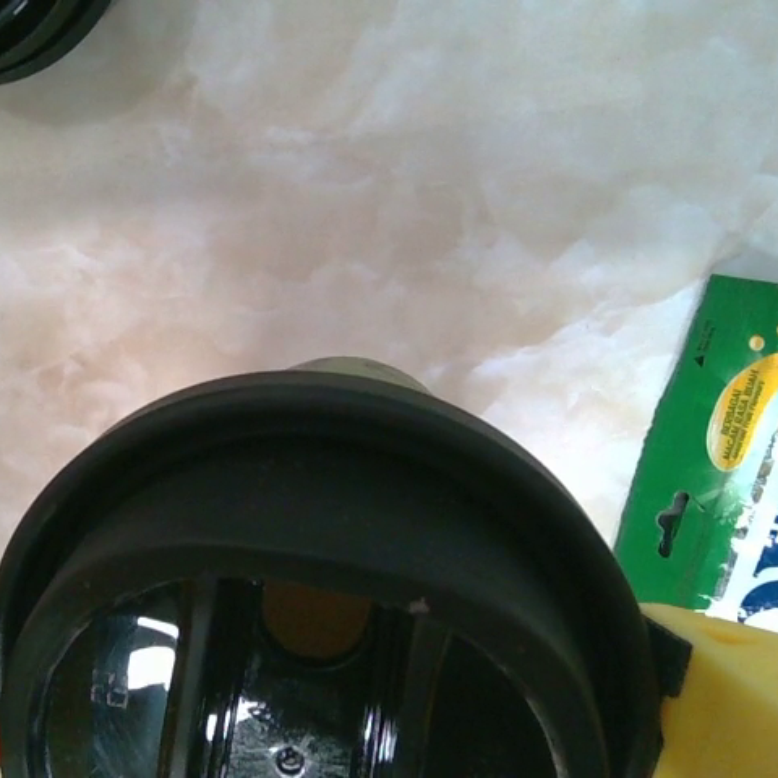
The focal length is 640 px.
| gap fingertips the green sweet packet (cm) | 12 |
